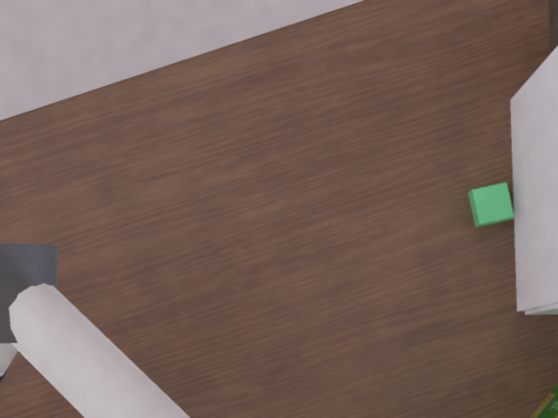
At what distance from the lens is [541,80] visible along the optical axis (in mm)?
1573

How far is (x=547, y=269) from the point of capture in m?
1.565

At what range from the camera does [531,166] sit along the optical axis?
5.405ft

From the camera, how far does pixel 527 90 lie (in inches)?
65.56

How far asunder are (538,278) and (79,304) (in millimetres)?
445

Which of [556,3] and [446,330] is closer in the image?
[556,3]

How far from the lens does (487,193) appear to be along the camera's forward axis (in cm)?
174.1

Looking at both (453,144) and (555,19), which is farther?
(453,144)

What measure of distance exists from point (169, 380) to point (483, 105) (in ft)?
1.318

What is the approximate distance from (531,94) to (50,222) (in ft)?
1.570

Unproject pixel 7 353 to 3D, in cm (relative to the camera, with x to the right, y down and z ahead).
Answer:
(-21.0, 11.1, 142.2)

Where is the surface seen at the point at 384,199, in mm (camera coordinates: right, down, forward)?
(101, -9, 1774)

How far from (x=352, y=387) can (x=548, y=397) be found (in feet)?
0.610

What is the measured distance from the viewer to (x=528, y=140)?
5.448 feet

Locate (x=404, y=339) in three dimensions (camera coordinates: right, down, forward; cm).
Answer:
(12.0, 12.5, 176.3)

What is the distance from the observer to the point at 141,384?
1.329 m

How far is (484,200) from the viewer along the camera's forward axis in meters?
1.740

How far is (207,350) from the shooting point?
1762 millimetres

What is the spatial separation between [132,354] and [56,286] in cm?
35.9

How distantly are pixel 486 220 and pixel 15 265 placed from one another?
53.1 centimetres

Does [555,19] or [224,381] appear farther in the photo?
[224,381]
